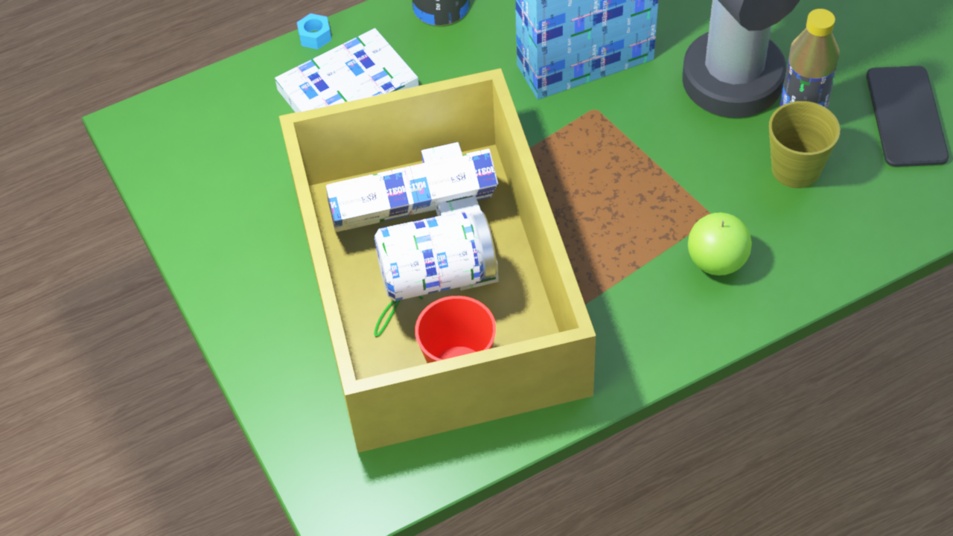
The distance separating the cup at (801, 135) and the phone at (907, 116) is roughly 0.14 meters.
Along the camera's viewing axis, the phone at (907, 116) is 1.87 meters out.
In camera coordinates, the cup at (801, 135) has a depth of 1.84 meters.
